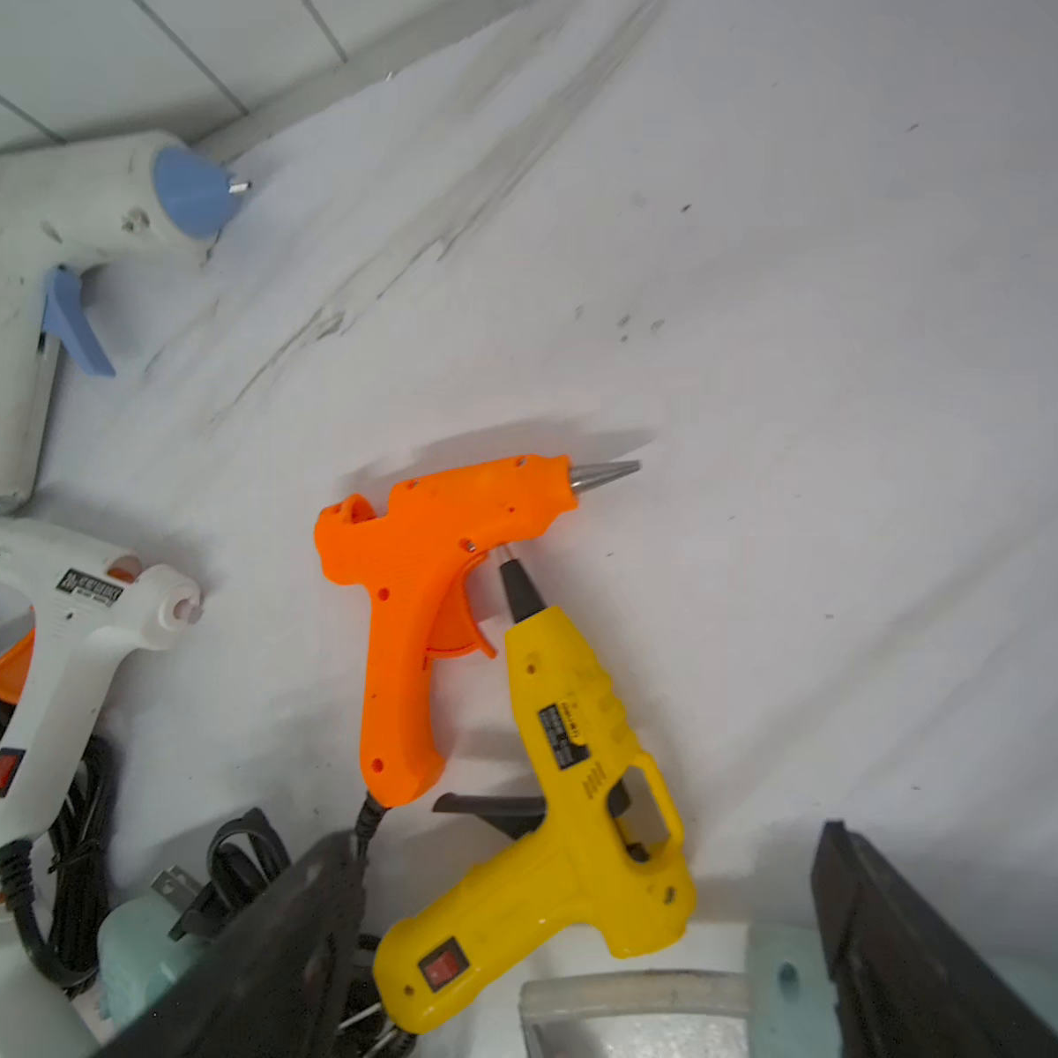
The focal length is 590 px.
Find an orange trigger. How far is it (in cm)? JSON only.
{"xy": [452, 641], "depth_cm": 22.2}
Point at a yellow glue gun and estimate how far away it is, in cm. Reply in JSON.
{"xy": [576, 872], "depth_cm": 19.3}
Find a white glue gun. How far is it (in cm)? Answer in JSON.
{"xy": [24, 218], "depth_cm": 24.2}
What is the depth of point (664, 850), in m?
0.20
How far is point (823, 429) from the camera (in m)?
0.21
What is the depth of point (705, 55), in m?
0.23
